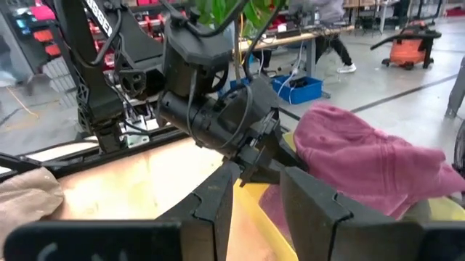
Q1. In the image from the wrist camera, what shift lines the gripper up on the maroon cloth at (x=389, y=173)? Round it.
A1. 15 centimeters right; 7 centimeters down.

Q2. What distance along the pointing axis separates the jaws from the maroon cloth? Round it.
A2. About 11 centimeters.

